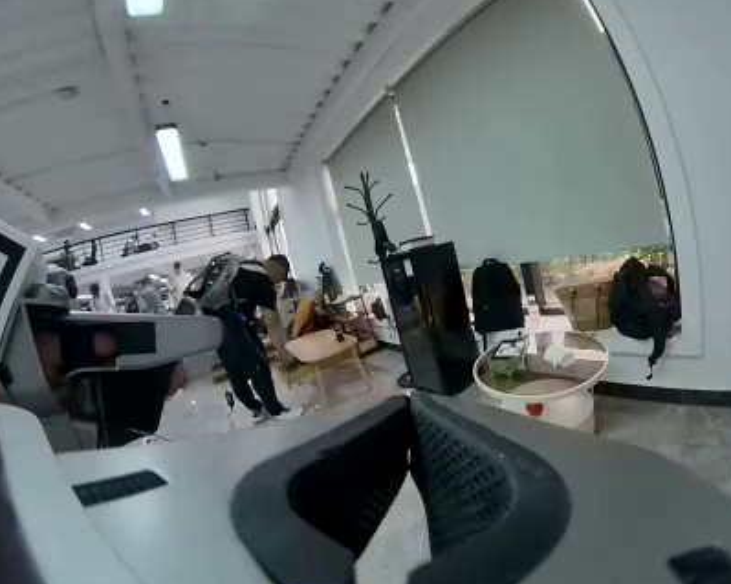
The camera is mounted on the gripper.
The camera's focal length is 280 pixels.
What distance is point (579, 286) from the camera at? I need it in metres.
1.26 m
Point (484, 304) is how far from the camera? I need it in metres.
1.80 m
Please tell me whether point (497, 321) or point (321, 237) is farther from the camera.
point (321, 237)
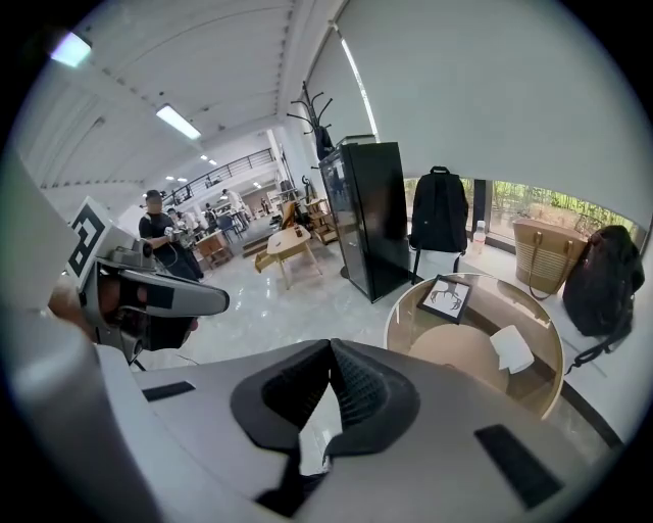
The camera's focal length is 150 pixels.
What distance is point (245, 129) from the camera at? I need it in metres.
2.63 m
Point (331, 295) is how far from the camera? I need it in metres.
1.43 m
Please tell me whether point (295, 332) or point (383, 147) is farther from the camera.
point (295, 332)
